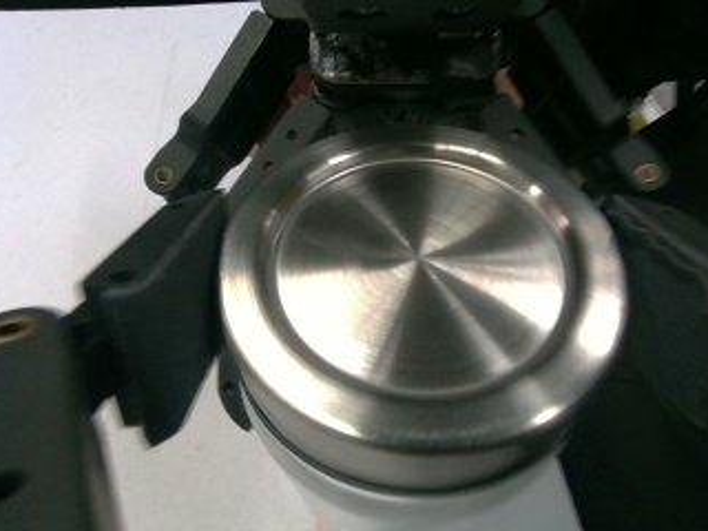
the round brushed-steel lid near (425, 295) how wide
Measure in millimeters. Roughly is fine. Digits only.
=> 66
